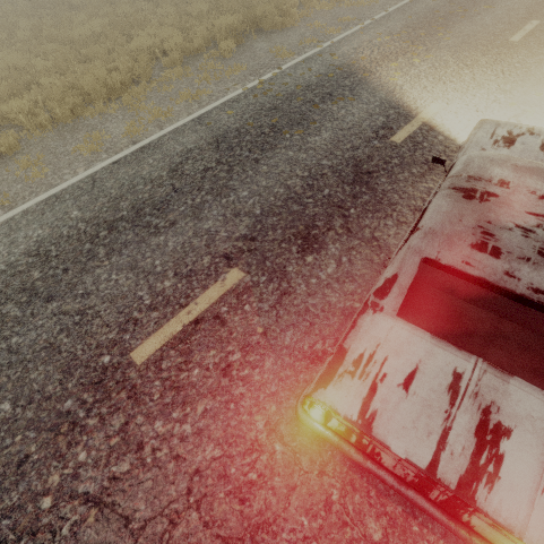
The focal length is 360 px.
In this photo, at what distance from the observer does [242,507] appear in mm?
2948

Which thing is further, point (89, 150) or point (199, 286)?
point (89, 150)

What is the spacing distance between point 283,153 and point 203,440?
4316 mm

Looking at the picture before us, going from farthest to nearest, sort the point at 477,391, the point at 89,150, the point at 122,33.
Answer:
the point at 122,33 > the point at 89,150 > the point at 477,391

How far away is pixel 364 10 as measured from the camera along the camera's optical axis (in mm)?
10667

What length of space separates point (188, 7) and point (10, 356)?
11.8 meters

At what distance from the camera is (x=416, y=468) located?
2.35m

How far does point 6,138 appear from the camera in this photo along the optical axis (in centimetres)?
650

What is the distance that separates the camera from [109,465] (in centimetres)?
311

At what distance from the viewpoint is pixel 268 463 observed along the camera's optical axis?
3122mm

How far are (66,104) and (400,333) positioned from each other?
7869 mm

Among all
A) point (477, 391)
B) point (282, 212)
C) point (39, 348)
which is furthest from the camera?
point (282, 212)

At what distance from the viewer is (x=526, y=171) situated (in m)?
3.03

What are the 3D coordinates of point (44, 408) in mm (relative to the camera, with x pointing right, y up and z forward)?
(-2149, -1275, 3398)

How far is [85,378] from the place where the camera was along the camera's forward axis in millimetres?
3568

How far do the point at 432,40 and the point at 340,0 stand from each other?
4.89 metres

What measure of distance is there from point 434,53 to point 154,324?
8.21 metres

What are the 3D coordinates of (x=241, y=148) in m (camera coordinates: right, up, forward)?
(-0.53, 2.11, 5.96)

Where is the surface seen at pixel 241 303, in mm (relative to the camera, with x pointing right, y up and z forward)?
(-351, -333, 4036)

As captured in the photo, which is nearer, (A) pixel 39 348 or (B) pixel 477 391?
(B) pixel 477 391

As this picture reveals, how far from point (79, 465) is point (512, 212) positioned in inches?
157

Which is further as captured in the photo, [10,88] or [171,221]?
[10,88]

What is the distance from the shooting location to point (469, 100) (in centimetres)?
648
